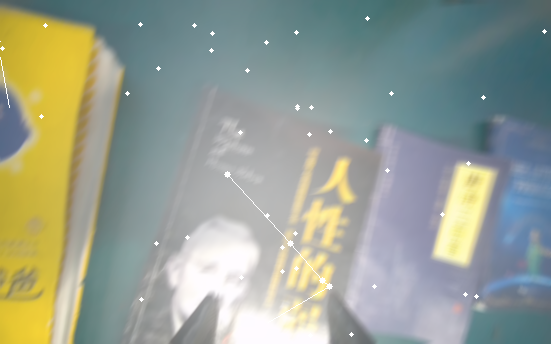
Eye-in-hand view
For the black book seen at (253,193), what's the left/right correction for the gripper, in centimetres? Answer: left: 1.6 centimeters
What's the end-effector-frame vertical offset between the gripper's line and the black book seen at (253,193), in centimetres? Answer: up: 1.3 centimeters
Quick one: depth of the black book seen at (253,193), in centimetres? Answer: 14.5 centimeters
